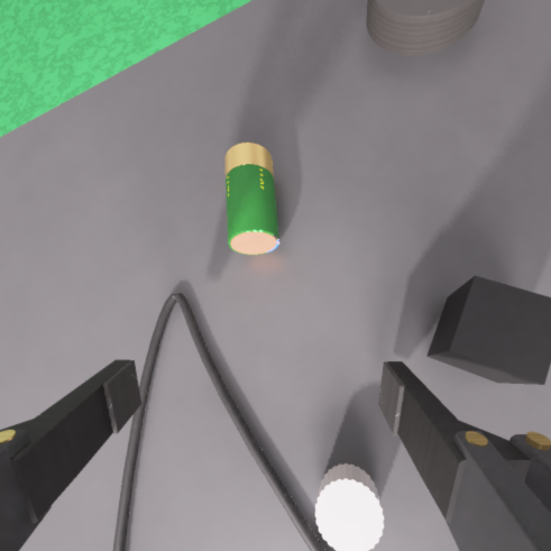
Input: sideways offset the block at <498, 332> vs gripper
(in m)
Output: Close to 0.085 meters right.
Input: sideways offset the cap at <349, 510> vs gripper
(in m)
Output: Close to 0.034 meters right.
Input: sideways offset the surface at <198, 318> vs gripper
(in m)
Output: Close to 0.038 meters left.
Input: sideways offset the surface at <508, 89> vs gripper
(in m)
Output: Close to 0.129 meters right.
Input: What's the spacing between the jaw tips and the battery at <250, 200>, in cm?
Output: 8.6 centimeters, roughly.
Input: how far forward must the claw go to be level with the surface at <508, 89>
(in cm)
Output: Estimated 7.7 centimeters.
